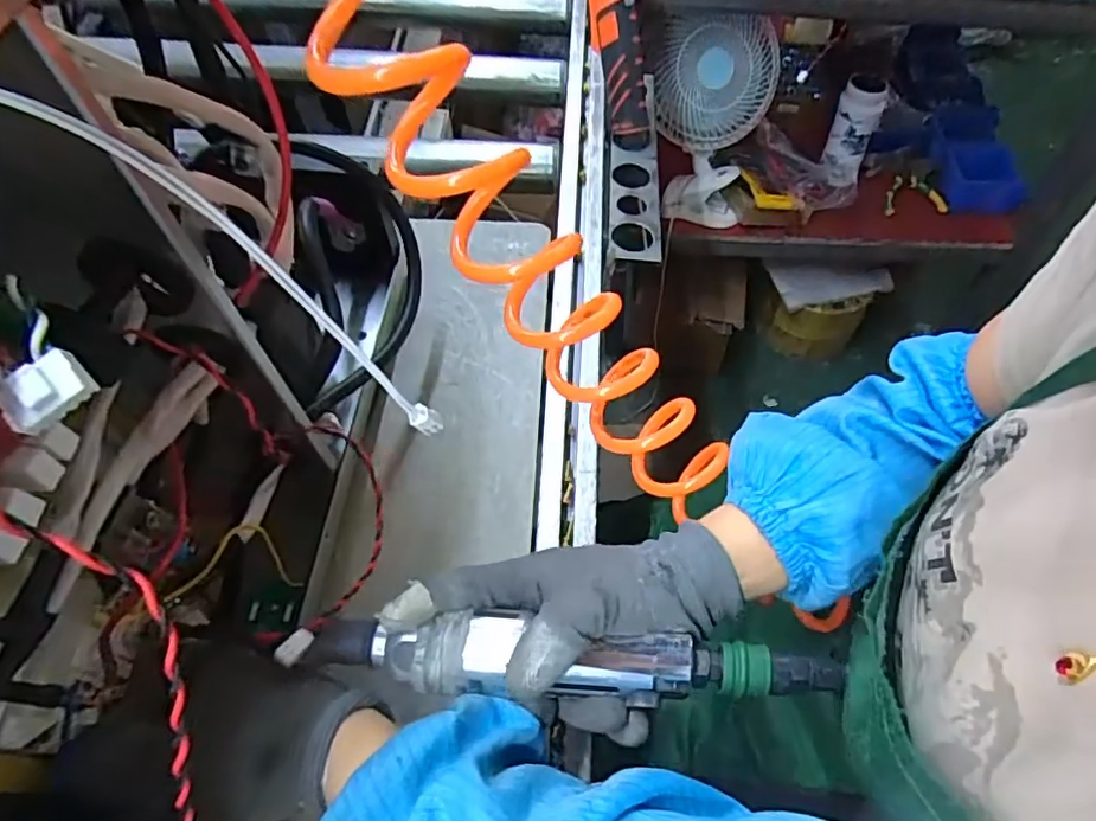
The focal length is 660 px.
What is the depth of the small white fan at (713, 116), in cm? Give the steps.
Edge pixels: (726, 13), (701, 225)
Physical size ≈ 34.1 cm
Apparent size = sqrt((726 - 701)^2 + (225 - 13)^2) = 213 px
Distance = focal length * physical size / apparent size = 660 * 34.1 / 213 = 105.7 cm
